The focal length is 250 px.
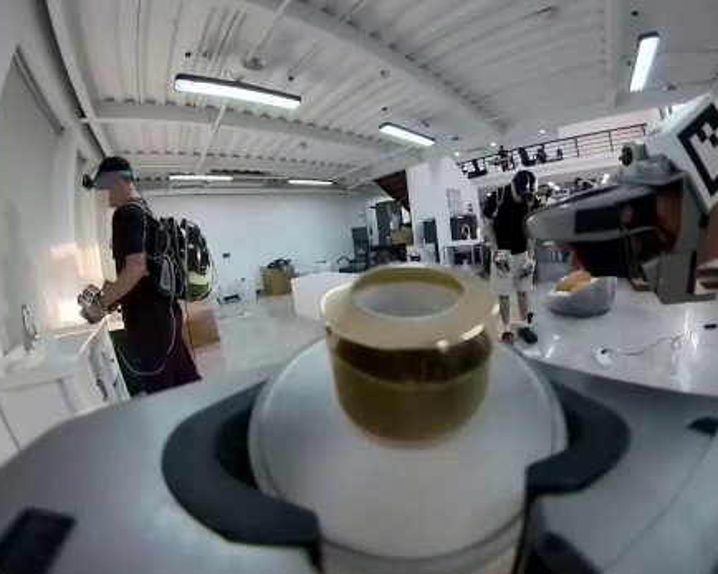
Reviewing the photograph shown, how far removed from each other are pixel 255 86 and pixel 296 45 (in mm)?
553

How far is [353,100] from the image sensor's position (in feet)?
9.16

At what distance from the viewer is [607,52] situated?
108.9 cm

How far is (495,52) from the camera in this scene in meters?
1.64

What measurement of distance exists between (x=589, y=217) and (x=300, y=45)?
107.68 inches

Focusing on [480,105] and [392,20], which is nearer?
[392,20]

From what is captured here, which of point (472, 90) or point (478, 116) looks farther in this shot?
point (478, 116)

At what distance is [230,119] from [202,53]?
1242 mm

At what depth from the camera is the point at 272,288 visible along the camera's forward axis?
21.058 ft

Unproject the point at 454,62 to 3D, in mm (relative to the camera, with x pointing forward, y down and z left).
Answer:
(1908, -2452, -960)

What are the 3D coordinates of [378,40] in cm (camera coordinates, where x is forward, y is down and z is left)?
(162.5, -224.5, -7.2)

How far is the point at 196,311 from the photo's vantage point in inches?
131.57

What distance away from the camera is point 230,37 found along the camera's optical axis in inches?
56.16

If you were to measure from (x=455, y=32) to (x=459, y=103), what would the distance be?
1.25 metres

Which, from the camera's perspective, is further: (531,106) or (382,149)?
(382,149)

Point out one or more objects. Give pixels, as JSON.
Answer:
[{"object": "small container", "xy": [409, 363]}]

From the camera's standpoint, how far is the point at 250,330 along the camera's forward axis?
3.92 metres

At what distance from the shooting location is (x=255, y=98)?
6.542 ft
